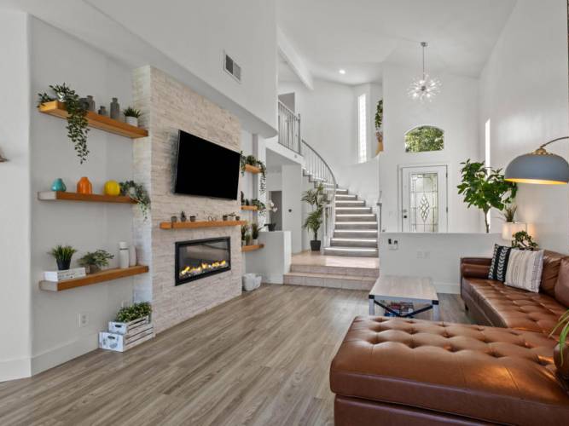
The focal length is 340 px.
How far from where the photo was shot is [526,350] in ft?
6.35

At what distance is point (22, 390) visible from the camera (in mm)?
2588

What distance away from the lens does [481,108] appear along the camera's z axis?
738 centimetres

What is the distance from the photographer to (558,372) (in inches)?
63.4

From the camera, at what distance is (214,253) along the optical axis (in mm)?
4947

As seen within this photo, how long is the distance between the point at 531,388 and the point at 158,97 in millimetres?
4002

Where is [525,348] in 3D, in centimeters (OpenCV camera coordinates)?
(141, 79, 197)

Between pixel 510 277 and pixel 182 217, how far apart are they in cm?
381

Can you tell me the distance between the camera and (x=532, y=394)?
1.49 metres

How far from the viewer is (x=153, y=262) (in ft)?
12.4

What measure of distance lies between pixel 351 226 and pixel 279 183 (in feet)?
7.64

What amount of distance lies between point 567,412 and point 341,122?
1006 centimetres

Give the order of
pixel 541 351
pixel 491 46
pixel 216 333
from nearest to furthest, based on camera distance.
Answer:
pixel 541 351, pixel 216 333, pixel 491 46

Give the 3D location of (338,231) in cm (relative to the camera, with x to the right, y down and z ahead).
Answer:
(138, 47, 875)

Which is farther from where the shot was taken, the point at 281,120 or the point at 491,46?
the point at 281,120

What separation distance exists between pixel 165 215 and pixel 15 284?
1.51 metres

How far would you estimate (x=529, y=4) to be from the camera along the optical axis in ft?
14.7

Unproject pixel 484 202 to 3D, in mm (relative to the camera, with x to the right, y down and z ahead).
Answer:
(3108, -166, 5247)

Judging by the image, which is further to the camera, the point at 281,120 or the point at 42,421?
the point at 281,120

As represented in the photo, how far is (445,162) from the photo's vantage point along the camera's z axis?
7.89 metres

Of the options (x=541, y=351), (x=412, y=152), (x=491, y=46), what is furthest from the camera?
(x=412, y=152)

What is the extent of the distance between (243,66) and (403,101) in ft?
15.0

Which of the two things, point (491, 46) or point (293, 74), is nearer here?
point (491, 46)
